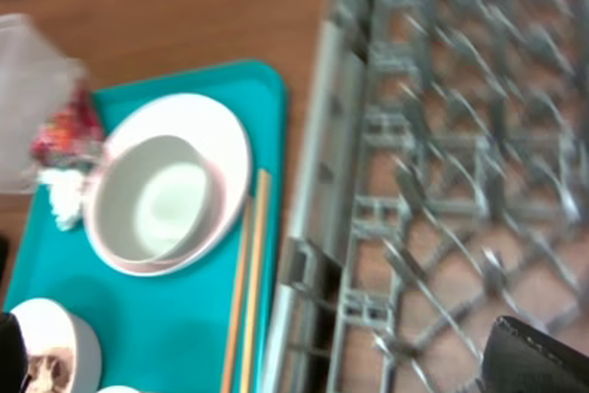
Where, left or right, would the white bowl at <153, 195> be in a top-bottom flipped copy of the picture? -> left
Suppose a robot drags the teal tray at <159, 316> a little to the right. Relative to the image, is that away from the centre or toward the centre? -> toward the centre
